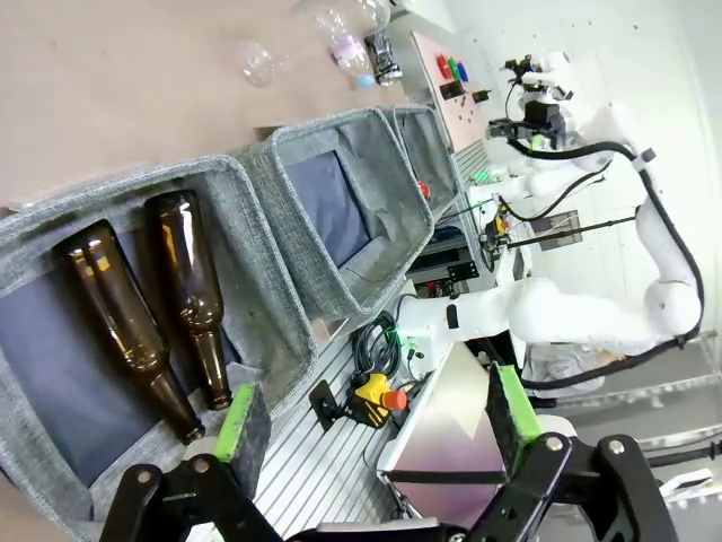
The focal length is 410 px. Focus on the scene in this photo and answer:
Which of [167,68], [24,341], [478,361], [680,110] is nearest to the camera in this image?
[24,341]

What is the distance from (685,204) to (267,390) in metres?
3.62

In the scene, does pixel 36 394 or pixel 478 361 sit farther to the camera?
pixel 478 361

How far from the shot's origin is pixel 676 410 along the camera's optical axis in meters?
2.43

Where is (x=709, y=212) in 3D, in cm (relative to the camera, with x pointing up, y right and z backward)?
(53.8, 291.3, -251.0)

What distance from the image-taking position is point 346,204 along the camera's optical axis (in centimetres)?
64.1

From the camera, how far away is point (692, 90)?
2.20 m

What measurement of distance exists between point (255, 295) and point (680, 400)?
3553mm

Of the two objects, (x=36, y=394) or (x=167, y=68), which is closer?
(x=36, y=394)

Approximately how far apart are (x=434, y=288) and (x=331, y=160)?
154.2cm

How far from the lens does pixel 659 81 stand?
2.33m

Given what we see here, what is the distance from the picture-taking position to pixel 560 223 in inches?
95.68

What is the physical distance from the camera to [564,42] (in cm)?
257.0

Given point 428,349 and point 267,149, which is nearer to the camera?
point 267,149

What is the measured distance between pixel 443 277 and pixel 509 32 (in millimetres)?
2208

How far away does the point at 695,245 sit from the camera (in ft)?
8.75

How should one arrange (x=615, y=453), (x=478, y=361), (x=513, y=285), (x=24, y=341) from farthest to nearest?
1. (x=478, y=361)
2. (x=513, y=285)
3. (x=24, y=341)
4. (x=615, y=453)

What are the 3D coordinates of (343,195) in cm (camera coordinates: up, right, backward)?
(12.8, -3.0, -63.8)

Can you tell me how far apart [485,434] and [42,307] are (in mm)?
1143

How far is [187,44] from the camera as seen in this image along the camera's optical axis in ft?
1.31

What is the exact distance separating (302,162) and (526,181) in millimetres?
1680

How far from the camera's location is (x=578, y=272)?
319.7 cm

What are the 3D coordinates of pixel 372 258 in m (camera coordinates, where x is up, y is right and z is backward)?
(0.029, 0.016, -0.624)
